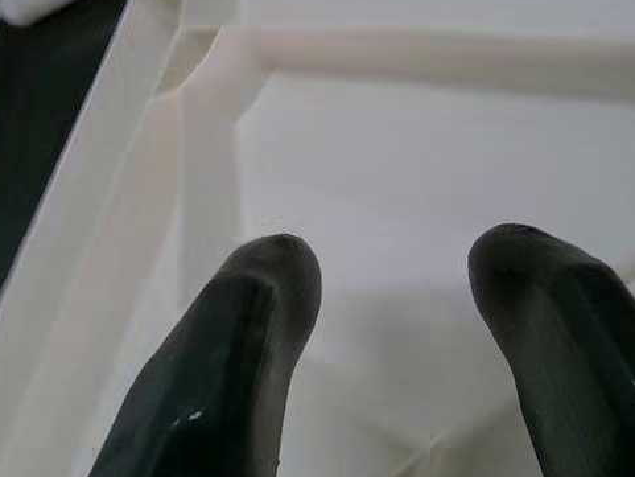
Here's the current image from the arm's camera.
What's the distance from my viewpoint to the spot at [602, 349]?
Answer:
The camera is separated from the spot at [602, 349] by 6 centimetres.
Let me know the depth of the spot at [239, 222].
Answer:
In this image, the depth of the spot at [239, 222] is roughly 19 centimetres.
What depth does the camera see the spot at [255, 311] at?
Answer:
Relative to the camera, the spot at [255, 311] sits at a depth of 7 centimetres.
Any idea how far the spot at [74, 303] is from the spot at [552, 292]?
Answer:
The 3D distance between the spot at [74, 303] and the spot at [552, 292] comes to 21 centimetres.
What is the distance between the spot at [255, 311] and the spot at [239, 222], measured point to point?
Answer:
The distance separating the spot at [255, 311] and the spot at [239, 222] is roughly 13 centimetres.
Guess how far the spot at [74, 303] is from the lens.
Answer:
The depth of the spot at [74, 303] is 23 centimetres.
